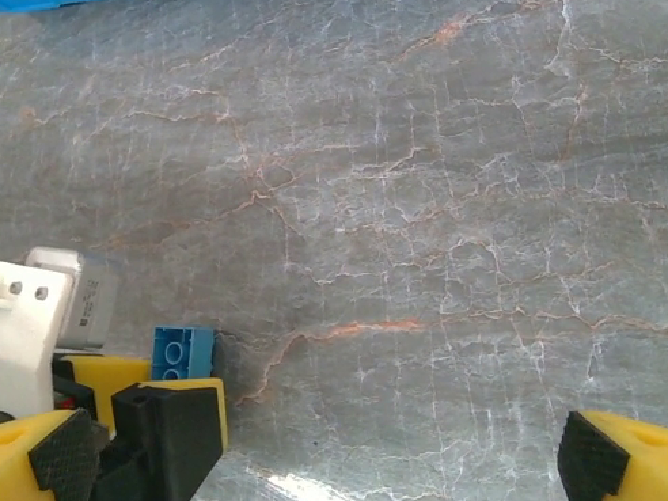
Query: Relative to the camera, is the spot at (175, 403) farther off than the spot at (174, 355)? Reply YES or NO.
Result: NO.
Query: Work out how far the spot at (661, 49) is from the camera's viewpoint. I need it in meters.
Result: 0.25 m.
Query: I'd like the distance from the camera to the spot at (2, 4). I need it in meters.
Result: 0.45 m.
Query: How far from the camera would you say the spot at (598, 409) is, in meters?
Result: 0.24 m.
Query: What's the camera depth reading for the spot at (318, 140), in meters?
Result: 0.33 m.
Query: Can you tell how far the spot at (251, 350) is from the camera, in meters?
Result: 0.32 m.
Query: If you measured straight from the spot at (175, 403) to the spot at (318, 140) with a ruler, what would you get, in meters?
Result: 0.17 m.
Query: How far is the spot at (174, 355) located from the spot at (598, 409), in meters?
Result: 0.23 m.
